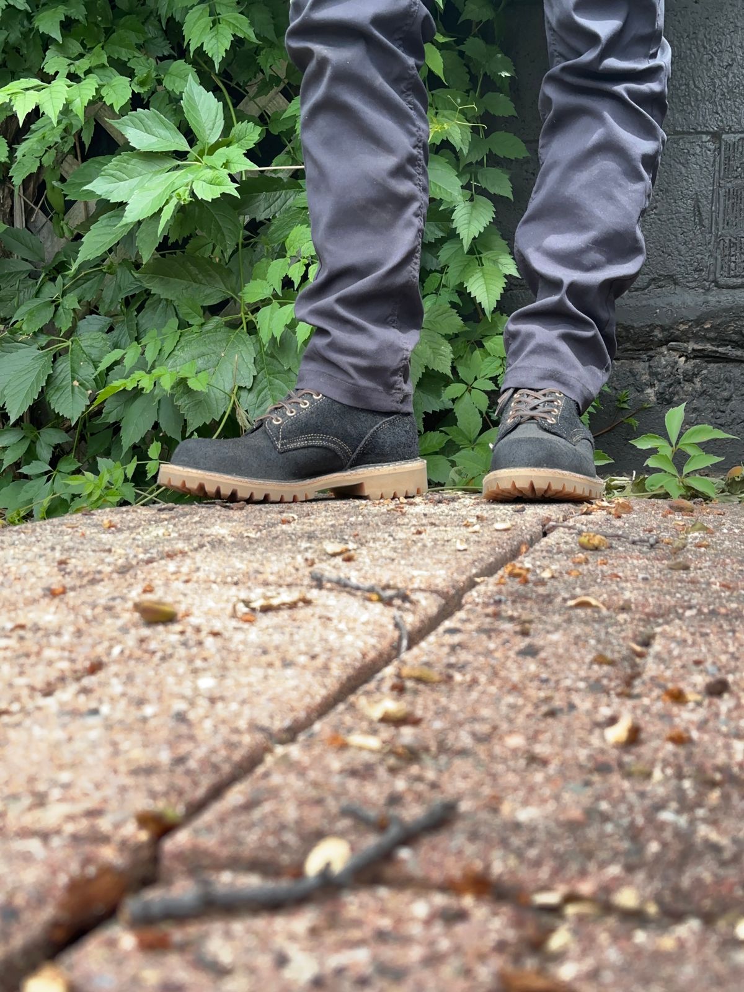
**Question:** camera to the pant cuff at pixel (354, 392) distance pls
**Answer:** From the viewpoint of this photo, the pant cuff at pixel (354, 392) is 159 cm away.

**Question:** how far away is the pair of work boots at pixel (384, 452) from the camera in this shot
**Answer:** Seen from the camera, the pair of work boots at pixel (384, 452) lies at a depth of 161 cm.

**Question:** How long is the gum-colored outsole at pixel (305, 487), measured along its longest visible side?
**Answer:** The actual length of the gum-colored outsole at pixel (305, 487) is close to 29 cm.

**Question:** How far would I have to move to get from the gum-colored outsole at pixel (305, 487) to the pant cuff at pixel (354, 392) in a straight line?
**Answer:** The 3D distance between the gum-colored outsole at pixel (305, 487) and the pant cuff at pixel (354, 392) comes to 12 cm.

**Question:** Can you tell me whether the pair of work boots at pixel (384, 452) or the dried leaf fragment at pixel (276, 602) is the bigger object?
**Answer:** The bigger of the two, the pair of work boots at pixel (384, 452) or the dried leaf fragment at pixel (276, 602), is the pair of work boots.

